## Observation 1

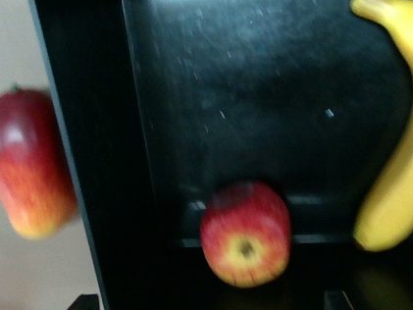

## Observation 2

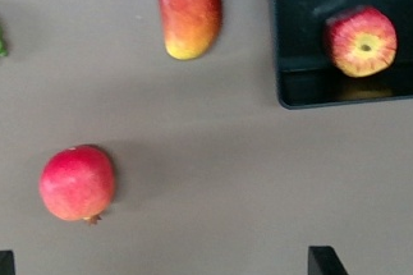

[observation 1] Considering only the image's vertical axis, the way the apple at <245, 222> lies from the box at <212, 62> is down.
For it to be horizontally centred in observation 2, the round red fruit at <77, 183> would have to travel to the right.
